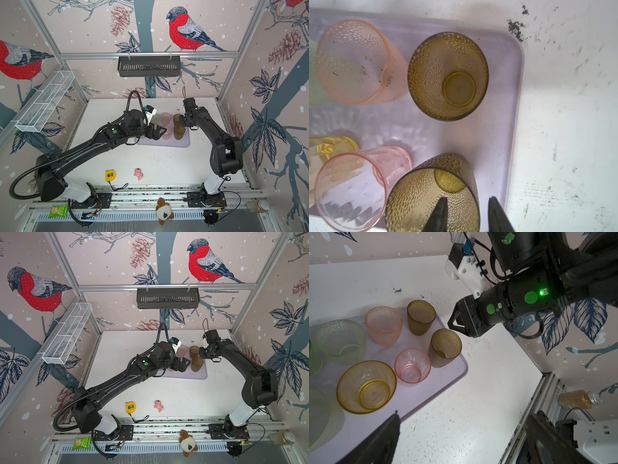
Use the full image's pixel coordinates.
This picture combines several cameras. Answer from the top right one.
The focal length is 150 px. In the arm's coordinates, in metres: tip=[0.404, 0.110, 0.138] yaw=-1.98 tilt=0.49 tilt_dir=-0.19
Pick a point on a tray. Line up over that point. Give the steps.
Tray: pixel (498, 124)
Going straight down, the gripper lands at: (470, 184)
Error right in the image ~ 0.030 m
Error up in the image ~ 0.040 m
Image right, in the arm's axes = (cos(yaw), sin(yaw)) = (cos(-1.98), sin(-1.98)) = (-0.398, -0.917)
Image up, in the arm's axes = (-sin(yaw), cos(yaw)) = (0.917, -0.398)
Move = error right * image right + error up * image up = 0.030 * (-0.398, -0.917) + 0.040 * (0.917, -0.398) = (0.025, -0.043) m
Target = tip + move = (0.404, 0.110) + (0.025, -0.043) = (0.429, 0.067) m
Distance to move = sqrt(0.025**2 + (-0.043)**2) = 0.050 m
Lined up already (within 0.02 m)? 0.050 >= 0.02, so no
